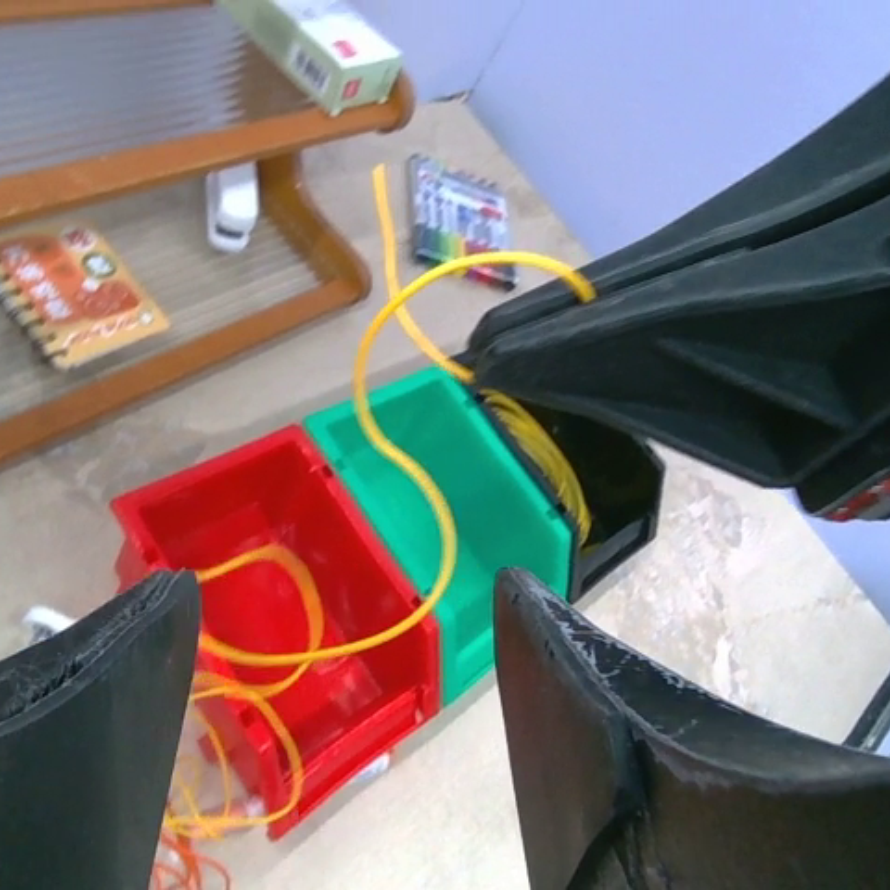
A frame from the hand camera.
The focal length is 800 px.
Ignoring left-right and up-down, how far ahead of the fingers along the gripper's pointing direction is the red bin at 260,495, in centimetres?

Around 23.5 cm to go.

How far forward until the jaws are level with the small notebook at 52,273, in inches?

13.4 in along the approach axis.

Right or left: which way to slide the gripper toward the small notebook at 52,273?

Left.

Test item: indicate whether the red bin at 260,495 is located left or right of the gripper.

Pretty sure it's left.

